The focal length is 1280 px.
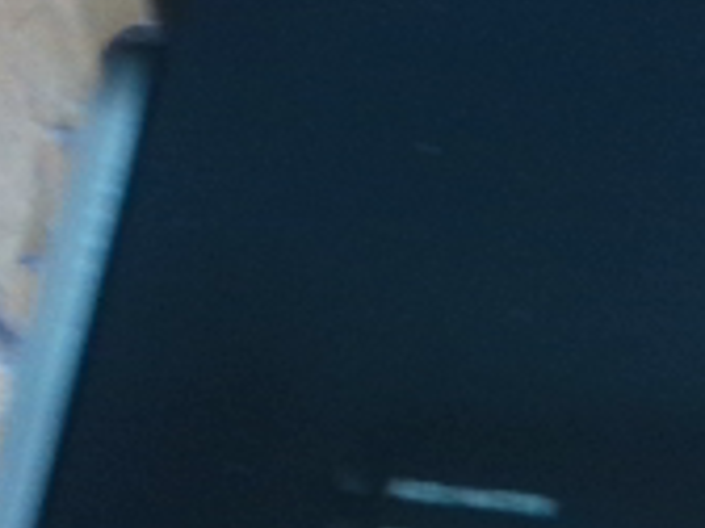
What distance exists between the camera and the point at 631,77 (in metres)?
0.136

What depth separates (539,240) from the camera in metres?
0.130

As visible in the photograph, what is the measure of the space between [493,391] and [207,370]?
0.090 ft

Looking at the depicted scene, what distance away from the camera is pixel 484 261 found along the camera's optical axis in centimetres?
12.9

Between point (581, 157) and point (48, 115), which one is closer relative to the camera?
point (581, 157)

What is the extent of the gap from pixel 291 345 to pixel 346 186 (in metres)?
0.018

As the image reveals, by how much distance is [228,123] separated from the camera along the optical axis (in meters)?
0.134

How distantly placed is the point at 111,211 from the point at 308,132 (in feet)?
0.069

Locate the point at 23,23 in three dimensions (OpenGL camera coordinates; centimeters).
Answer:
(-4.6, 3.4, -18.9)

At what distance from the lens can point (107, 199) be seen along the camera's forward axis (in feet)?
0.431

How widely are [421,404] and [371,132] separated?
0.029 metres

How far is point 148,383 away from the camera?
12.5 cm

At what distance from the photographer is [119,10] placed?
0.196m

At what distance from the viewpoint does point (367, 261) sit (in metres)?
0.129

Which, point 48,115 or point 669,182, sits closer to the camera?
point 669,182

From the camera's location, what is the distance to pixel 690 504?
0.396 ft

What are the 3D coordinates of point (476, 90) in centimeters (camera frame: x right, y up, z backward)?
(1.3, 1.8, -13.5)

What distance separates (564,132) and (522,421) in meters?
0.032

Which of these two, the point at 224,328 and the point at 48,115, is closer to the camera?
the point at 224,328

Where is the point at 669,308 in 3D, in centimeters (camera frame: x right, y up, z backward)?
(3.2, -0.4, -12.7)
